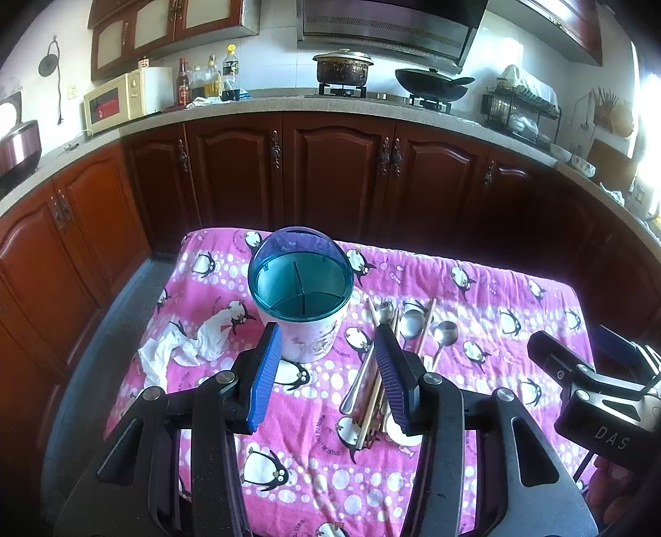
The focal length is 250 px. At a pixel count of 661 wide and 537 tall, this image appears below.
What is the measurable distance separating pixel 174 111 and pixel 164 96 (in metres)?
0.514

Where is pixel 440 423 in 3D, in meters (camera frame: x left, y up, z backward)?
(-0.031, -0.042, -0.056)

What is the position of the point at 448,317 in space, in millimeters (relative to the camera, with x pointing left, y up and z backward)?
(-207, -80, -396)

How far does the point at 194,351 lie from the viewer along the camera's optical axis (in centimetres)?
30.3

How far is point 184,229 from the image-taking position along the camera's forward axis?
109.4cm

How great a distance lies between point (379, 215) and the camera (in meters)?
1.008

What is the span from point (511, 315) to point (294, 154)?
2.757 feet

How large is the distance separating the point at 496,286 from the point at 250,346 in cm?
44.0

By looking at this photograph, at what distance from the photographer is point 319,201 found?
38.89 inches

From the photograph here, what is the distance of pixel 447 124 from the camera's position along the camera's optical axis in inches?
28.45

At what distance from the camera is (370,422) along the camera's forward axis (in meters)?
0.265

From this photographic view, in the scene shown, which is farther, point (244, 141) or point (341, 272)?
point (244, 141)

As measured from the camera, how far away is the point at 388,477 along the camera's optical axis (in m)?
0.209

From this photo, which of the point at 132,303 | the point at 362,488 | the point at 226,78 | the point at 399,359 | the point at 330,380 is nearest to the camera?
the point at 399,359

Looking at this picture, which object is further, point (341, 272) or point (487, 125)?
point (487, 125)

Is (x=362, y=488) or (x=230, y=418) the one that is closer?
(x=230, y=418)

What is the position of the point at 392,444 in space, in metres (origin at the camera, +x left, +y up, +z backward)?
(-0.077, -0.206, -0.243)

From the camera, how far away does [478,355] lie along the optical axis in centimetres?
33.9

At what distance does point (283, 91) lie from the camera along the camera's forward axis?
3.583 feet

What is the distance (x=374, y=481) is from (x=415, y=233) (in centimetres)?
98.8

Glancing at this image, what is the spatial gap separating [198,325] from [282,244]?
0.613 feet

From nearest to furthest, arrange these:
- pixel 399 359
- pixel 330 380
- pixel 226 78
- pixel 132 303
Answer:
pixel 399 359
pixel 330 380
pixel 226 78
pixel 132 303

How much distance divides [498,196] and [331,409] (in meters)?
1.073
